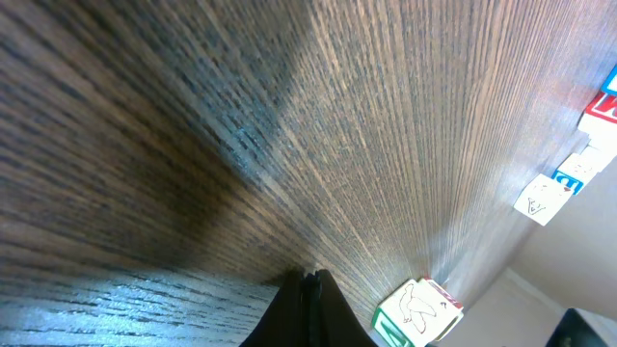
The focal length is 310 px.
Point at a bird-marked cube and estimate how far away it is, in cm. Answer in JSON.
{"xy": [545, 196], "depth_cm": 28.1}
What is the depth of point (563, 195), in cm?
28.1
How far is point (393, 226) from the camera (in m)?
0.124
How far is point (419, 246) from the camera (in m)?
0.165
